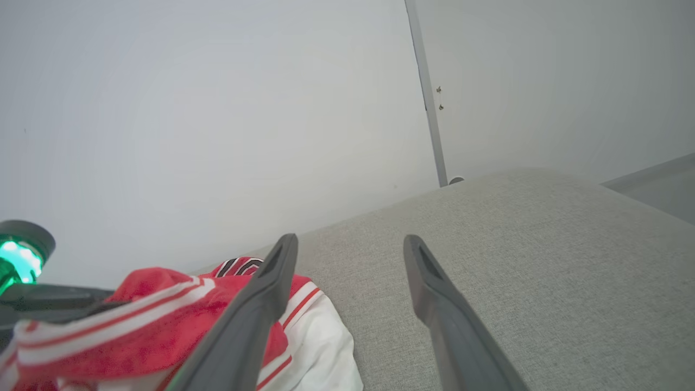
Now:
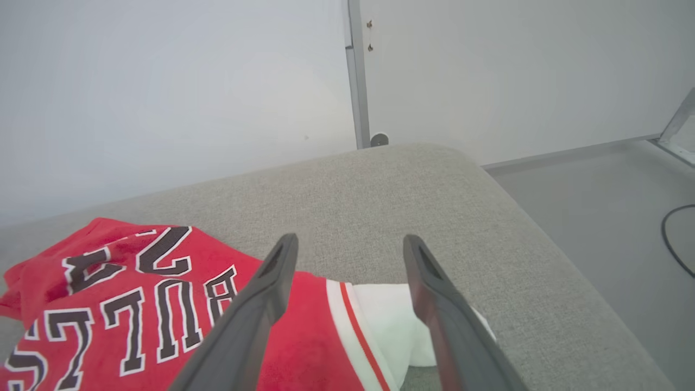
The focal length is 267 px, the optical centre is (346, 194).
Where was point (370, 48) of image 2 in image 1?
[441, 107]
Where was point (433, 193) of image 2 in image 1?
[543, 200]
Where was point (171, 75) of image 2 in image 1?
[291, 150]
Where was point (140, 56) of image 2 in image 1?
[271, 138]
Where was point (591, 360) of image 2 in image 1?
out of view
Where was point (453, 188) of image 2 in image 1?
[561, 194]
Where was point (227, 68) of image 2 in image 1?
[332, 138]
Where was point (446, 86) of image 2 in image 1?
[512, 127]
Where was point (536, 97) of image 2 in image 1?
[603, 123]
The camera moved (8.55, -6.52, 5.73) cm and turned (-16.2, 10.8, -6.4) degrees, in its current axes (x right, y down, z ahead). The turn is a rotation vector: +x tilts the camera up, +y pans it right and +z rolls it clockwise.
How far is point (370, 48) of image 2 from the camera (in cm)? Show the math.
Same point in image 1: (441, 107)
Lens distortion: small
Corrected for the turn = (441, 107) rotated by (16.2, -10.8, 6.4) degrees = (410, 30)
Disparity in x = 410 - 370 = 40 px
Pixels from centre = 410 - 346 = 64 px
Depth = (focal length × move right - pixels from centre × move ahead) / disparity = (267 × 8.55 - 64 × 5.73) / 40 = (2282.85 - 366.72) / 40 = 1916.13 / 40 = 47.9 cm
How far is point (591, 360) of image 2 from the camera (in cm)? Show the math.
Same point in image 1: out of view, so can't triangulate
Estimated depth ≈ 17.2 cm
